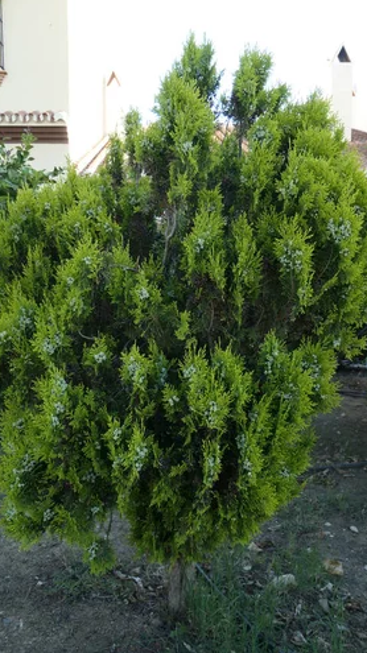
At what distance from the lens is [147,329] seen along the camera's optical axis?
223cm

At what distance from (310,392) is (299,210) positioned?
0.61 meters

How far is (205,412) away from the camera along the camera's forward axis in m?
2.08

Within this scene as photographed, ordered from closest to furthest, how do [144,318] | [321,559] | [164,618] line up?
[144,318]
[164,618]
[321,559]

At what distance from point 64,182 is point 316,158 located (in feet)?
3.17

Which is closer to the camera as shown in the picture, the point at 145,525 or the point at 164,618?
the point at 145,525

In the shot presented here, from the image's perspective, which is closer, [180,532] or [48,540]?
[180,532]

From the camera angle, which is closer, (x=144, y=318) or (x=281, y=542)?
(x=144, y=318)

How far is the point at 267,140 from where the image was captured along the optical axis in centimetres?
235

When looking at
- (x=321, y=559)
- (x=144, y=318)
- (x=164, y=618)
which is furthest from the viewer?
(x=321, y=559)

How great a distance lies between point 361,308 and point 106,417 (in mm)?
1020

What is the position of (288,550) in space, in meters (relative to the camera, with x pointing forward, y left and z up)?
(3.46, -0.55, -1.18)

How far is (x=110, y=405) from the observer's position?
7.47 feet

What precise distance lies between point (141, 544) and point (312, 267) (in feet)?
3.76

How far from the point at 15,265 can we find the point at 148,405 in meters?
0.79

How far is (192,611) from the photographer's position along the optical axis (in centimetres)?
277

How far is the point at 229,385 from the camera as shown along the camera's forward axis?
2131 millimetres

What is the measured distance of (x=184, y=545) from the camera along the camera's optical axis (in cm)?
238

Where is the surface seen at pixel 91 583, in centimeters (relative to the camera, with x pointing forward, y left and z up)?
(311, 44, -122)

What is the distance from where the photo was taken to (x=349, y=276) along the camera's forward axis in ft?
7.42

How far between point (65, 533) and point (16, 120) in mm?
10357

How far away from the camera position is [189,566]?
9.34 ft

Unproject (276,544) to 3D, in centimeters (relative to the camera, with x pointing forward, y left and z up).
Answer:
(365, -51, -120)
